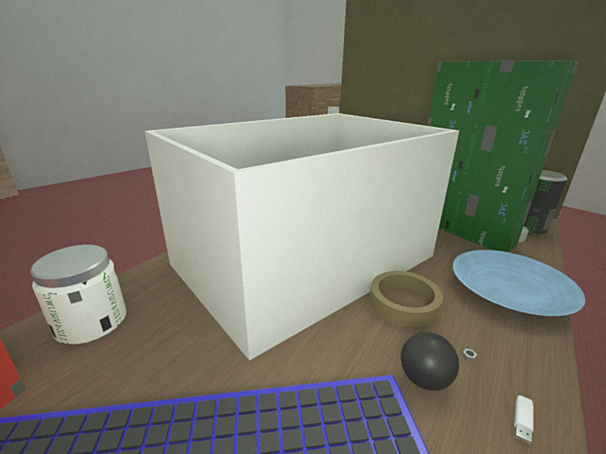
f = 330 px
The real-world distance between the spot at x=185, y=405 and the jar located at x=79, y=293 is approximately 0.176 m.
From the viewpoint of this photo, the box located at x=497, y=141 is 0.561 m away.
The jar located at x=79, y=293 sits 0.364 m from the camera.
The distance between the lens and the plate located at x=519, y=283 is 0.511 m.
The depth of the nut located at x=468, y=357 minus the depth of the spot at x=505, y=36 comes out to -0.380 m.
